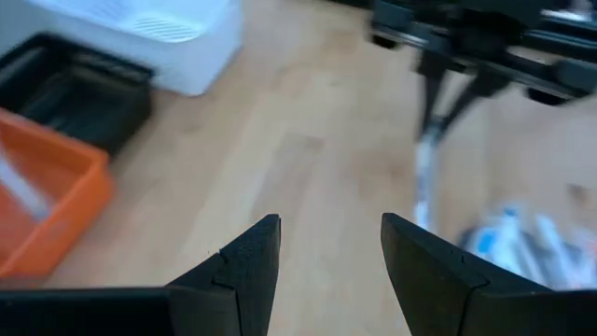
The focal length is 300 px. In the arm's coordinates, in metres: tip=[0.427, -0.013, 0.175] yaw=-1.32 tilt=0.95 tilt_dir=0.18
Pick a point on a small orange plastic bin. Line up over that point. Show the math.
Small orange plastic bin: pixel (61, 164)
Where the gripper would land: (292, 311)
Offset right in the image ≈ -0.229 m
Offset up in the image ≈ 0.122 m
Image right, in the arm's axes = (cos(yaw), sin(yaw)) = (cos(-1.32), sin(-1.32)) = (0.248, -0.969)
Image up, in the arm's axes = (-sin(yaw), cos(yaw)) = (0.969, 0.248)
Move = offset right · image right + offset up · image up = -0.229 · (0.248, -0.969) + 0.122 · (0.969, 0.248) = (0.061, 0.252) m
New position = tip + move = (0.427, -0.013) + (0.061, 0.252) = (0.488, 0.239) m
Distance to move = √(0.061² + 0.252²) = 0.259 m
Already lined up (within 0.02 m)? 0.259 ≥ 0.02, so no
